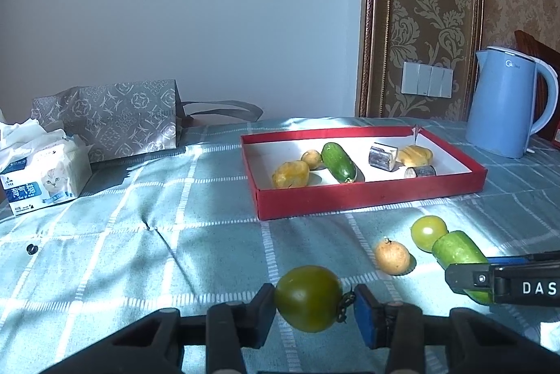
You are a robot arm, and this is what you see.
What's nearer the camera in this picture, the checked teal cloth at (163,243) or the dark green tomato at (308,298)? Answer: The dark green tomato
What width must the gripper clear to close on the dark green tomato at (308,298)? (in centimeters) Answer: ~3.2 centimeters
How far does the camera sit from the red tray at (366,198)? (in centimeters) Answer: ~32.8 centimeters
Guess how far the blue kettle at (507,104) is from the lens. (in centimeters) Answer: ~50.8 centimeters
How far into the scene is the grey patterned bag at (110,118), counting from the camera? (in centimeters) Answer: ~39.8 centimeters
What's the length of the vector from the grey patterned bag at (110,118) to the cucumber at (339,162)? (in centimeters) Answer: ~38.1 centimeters
